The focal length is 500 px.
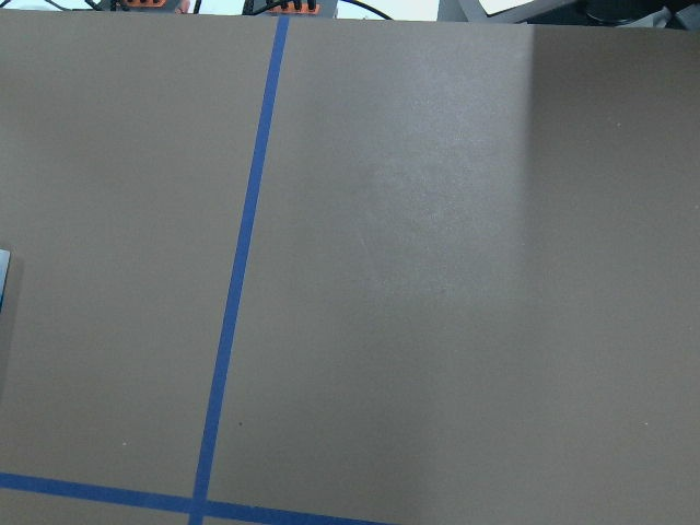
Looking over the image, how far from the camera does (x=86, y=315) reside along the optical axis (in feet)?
1.282

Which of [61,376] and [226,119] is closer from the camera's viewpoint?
[61,376]

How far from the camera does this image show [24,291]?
1.311ft

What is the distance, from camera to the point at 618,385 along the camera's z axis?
0.352 metres

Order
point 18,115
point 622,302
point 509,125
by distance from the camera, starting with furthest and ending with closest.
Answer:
1. point 18,115
2. point 509,125
3. point 622,302

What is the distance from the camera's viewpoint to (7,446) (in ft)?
1.207

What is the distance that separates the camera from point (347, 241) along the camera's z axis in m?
0.393

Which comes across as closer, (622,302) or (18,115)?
(622,302)

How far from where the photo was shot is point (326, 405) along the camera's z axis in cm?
36.1

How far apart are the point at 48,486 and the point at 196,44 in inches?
14.76

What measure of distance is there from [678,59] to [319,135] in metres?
0.304

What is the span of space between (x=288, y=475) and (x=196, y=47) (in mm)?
366

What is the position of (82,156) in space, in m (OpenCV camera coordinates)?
(-0.228, -0.088, 0.428)

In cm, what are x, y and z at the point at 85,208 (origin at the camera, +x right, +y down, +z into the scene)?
(-21.8, -4.3, 41.5)

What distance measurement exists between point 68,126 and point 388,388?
1.154 feet

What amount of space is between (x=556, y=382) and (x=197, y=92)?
1.217 ft

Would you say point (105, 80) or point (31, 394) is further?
point (105, 80)

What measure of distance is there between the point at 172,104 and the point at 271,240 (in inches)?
6.12

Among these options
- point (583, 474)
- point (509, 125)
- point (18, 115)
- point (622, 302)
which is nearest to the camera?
point (583, 474)

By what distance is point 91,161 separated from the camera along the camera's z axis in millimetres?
427

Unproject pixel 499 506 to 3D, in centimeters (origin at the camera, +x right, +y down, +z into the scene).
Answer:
(9.9, 16.4, 33.6)

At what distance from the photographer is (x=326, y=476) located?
348mm

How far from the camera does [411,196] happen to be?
0.400m
